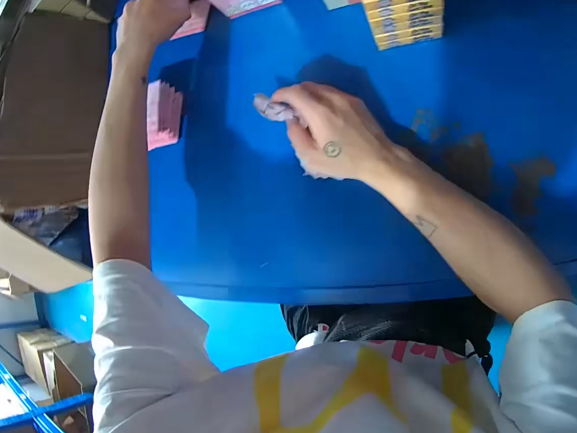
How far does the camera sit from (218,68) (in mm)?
411

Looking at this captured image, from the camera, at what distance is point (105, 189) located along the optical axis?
27.4 centimetres

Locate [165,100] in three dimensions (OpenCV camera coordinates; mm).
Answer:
(-179, -161, 401)

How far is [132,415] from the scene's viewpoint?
0.589 feet

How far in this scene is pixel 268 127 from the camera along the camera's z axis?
0.365 m

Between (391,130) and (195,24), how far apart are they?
361 mm

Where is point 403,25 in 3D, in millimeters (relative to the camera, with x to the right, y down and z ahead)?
(119, -200, 271)

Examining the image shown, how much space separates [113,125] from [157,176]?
0.177 metres

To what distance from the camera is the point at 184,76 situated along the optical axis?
1.437 ft

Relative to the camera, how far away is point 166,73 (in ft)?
1.498

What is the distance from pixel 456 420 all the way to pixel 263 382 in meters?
0.181

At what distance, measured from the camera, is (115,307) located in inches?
9.27

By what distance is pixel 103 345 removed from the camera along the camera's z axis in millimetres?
217

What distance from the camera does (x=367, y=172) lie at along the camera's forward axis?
28.8cm

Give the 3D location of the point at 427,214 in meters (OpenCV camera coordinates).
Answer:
(0.125, 0.000, 0.264)

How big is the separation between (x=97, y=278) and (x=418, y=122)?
36.6 centimetres
